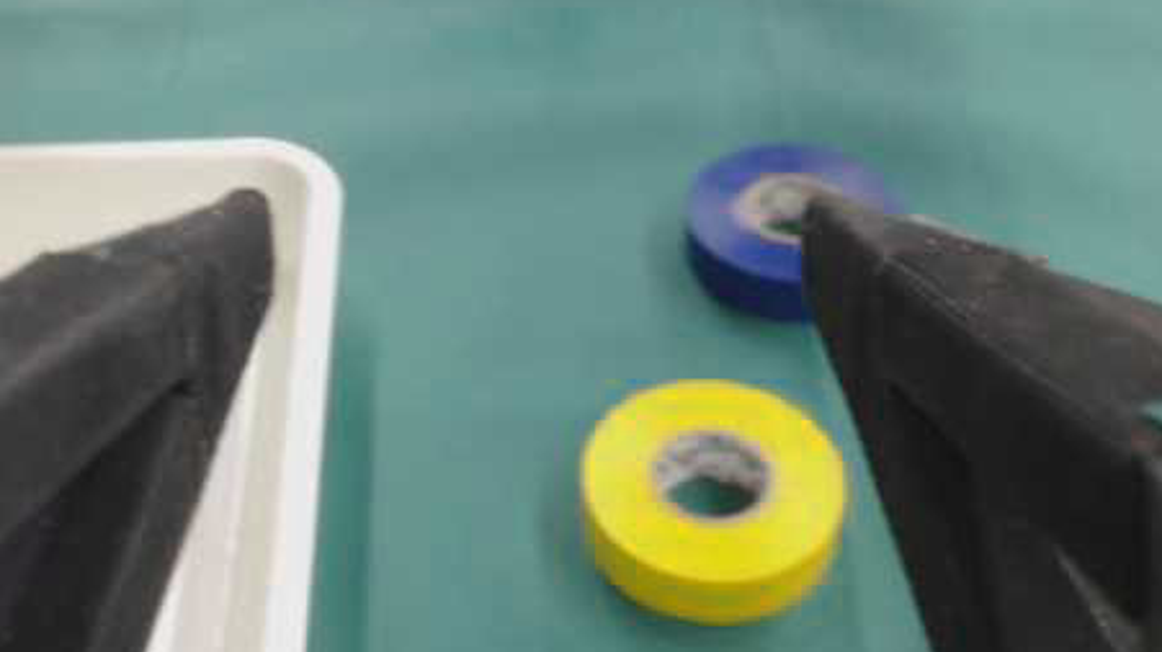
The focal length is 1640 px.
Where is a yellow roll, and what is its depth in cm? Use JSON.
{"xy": [704, 570], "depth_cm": 44.4}
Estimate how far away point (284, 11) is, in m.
0.70
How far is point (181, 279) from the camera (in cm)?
13.4
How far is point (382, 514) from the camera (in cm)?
48.2
